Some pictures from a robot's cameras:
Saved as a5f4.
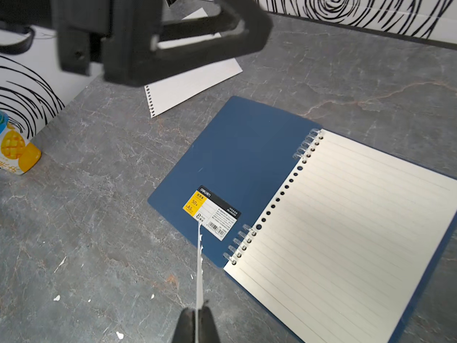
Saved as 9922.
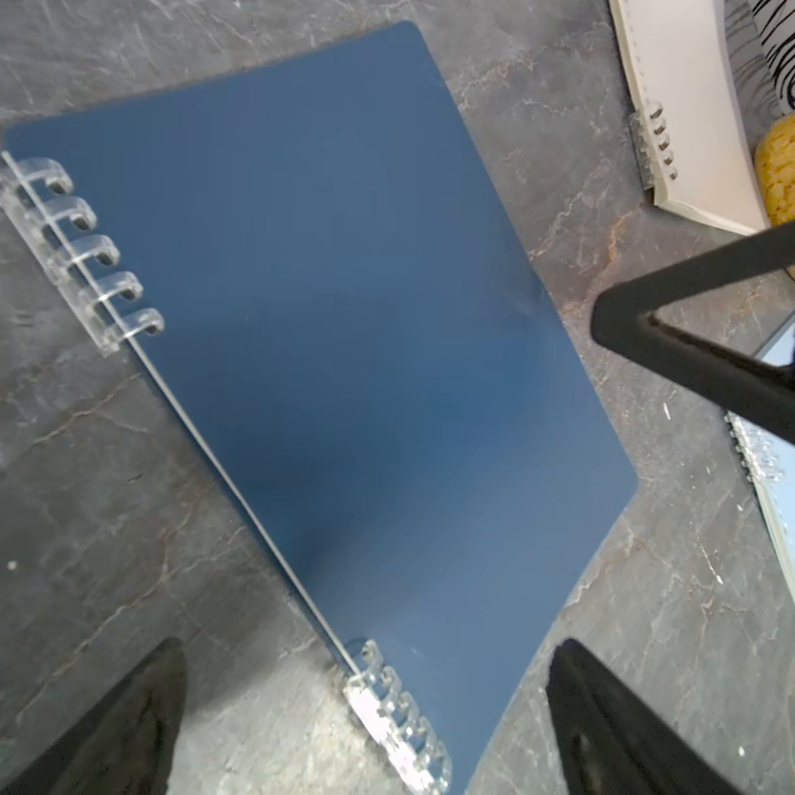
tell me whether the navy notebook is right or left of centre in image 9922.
Left

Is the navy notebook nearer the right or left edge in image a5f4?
Right

